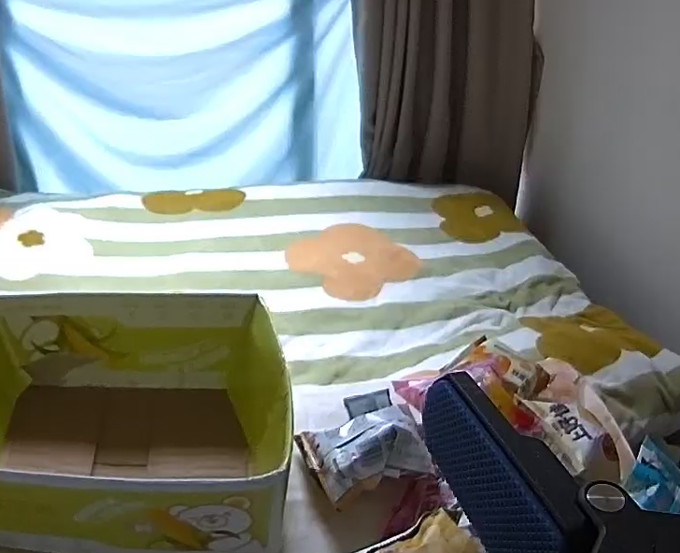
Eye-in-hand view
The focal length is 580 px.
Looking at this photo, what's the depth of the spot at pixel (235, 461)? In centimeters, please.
I'd estimate 55.2 cm.

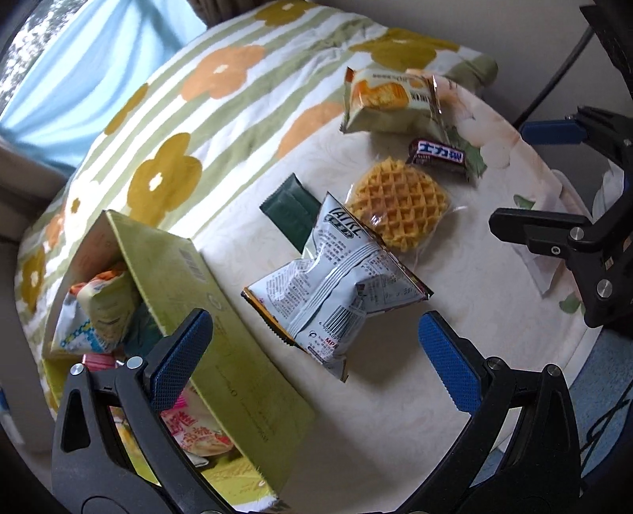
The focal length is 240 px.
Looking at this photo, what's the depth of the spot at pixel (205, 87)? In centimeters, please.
I'd estimate 57.3 cm.

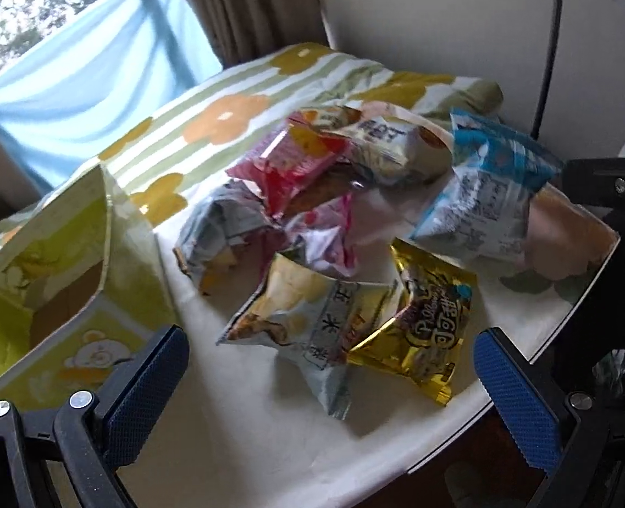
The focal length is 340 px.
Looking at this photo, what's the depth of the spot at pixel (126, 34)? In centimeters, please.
I'd estimate 108.6 cm.

